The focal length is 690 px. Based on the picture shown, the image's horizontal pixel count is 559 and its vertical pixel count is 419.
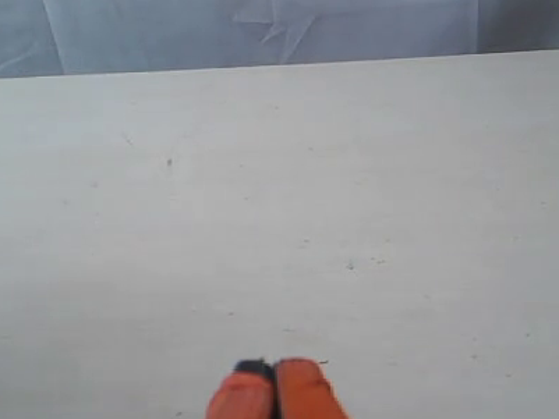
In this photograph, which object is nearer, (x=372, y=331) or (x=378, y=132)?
(x=372, y=331)

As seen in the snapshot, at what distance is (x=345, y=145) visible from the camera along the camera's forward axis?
53.4 centimetres

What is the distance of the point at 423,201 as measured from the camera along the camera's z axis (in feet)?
1.54

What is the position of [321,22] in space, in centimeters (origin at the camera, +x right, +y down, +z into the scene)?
(4.6, -20.4, 75.9)

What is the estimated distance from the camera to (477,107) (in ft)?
1.89

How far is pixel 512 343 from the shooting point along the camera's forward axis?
0.36 m

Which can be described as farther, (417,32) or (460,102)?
(417,32)

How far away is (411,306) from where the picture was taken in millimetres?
385

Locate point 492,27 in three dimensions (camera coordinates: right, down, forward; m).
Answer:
(0.232, -0.198, 0.756)

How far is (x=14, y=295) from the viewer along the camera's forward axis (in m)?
0.41

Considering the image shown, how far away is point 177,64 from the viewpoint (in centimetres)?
79.0

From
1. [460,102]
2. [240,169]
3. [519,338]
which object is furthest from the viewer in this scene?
[460,102]

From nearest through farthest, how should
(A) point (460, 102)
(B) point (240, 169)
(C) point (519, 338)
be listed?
(C) point (519, 338), (B) point (240, 169), (A) point (460, 102)

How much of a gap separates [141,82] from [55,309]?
309 mm

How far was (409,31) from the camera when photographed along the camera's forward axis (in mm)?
761

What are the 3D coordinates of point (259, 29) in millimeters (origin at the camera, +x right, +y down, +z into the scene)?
(-22, -198, 765)

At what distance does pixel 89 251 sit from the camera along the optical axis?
44.0 cm

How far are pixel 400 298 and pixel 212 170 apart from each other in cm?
18.8

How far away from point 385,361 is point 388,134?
239 mm

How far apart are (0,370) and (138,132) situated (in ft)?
0.84

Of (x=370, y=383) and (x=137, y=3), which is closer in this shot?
(x=370, y=383)

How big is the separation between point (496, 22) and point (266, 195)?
41.3cm

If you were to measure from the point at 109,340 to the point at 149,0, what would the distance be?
1.584 ft
